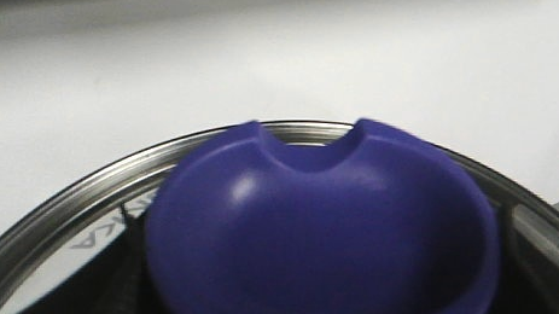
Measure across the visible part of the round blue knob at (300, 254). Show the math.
Physical span ≈ 6.0 cm
Opposite edges: (148, 258), (498, 251)
Span in the image = √((498 - 148)² + (258 - 251)²) = 350 px
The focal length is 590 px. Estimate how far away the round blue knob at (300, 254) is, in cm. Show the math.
Distance from the camera = focal length · physical span / span in the image = 590 · 6.0 / 350 = 10.1 cm
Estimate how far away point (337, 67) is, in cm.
40.8
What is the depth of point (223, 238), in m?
0.111
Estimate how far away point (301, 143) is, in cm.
19.2
